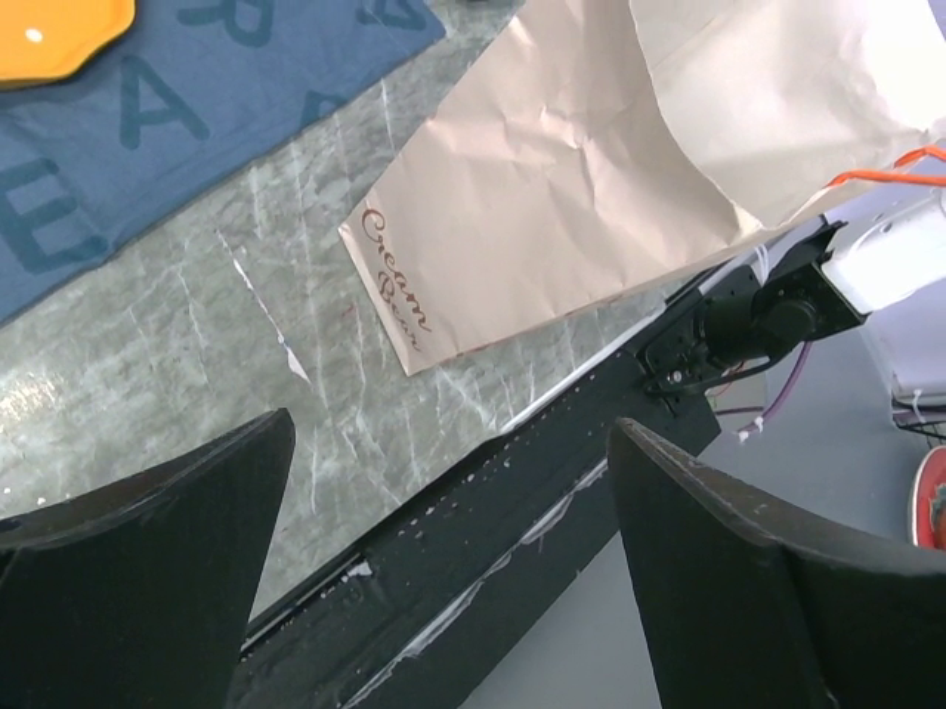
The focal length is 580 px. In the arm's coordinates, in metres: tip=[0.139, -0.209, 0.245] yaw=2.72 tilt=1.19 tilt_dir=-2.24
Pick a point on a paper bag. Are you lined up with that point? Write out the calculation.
Paper bag: at (623, 144)
Where the gripper would land if lowered vertically: (263, 465)
Gap right in the image ≈ 0.062 m
Gap up in the image ≈ 0.100 m
Image right, in the arm's axes = (cos(yaw), sin(yaw)) = (cos(2.72), sin(2.72)) = (-0.912, 0.409)
Image up, in the arm's axes = (-sin(yaw), cos(yaw)) = (-0.409, -0.912)
Move = gap right · image right + gap up · image up = 0.062 · (-0.912, 0.409) + 0.100 · (-0.409, -0.912) = (-0.097, -0.066) m
New position = tip + move = (0.139, -0.209) + (-0.097, -0.066) = (0.042, -0.275) m
Length of the move = √((-0.097)² + (-0.066)²) = 0.117 m
Lined up (within 0.02 m)? 0.117 ≥ 0.02, so no
